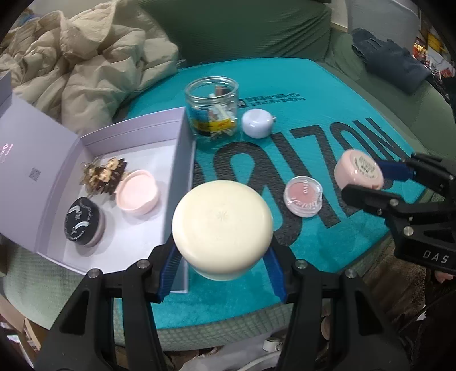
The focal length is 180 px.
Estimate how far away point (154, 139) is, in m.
0.261
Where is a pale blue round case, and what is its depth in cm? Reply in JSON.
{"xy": [257, 123], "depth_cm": 23.9}
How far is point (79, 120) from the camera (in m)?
0.250
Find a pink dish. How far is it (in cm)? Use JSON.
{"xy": [138, 192], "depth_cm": 19.4}
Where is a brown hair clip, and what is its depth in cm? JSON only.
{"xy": [104, 175], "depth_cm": 19.0}
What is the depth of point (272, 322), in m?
0.147
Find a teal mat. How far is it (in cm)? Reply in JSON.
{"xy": [327, 94], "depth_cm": 34.8}
